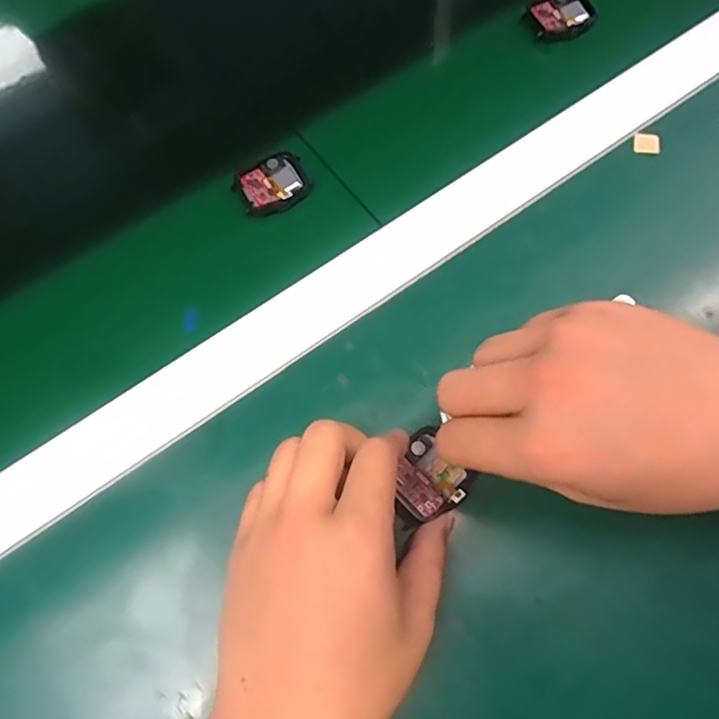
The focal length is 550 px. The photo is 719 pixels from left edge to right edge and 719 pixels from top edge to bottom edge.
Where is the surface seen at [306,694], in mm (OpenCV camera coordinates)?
(-19, 119, 195)

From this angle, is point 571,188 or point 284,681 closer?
point 284,681

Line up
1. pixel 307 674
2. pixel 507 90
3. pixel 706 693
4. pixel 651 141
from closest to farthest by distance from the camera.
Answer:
1. pixel 307 674
2. pixel 706 693
3. pixel 651 141
4. pixel 507 90

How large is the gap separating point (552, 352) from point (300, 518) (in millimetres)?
116

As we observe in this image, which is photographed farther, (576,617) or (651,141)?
(651,141)

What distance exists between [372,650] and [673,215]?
304 mm

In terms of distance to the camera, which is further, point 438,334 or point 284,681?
point 438,334

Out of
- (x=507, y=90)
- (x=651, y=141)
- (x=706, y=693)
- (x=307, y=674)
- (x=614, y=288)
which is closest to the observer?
(x=307, y=674)

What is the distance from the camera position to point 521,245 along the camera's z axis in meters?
0.335

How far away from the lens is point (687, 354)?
0.655 ft

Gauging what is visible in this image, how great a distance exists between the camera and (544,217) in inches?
13.39

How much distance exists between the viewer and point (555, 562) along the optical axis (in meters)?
0.275

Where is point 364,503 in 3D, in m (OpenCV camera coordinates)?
(0.002, 0.057, 0.219)

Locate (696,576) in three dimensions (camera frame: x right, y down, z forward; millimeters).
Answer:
(166, 106, 270)

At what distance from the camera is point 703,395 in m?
0.187

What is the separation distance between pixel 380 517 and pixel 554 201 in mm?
235

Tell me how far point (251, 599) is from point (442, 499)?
0.106m

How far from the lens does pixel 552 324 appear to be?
221 mm

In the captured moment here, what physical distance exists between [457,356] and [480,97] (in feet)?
2.431

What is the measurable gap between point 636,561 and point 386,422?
0.465ft

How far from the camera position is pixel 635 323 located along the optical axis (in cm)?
21.2

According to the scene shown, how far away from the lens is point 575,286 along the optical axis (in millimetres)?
325

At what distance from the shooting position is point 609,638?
0.263m
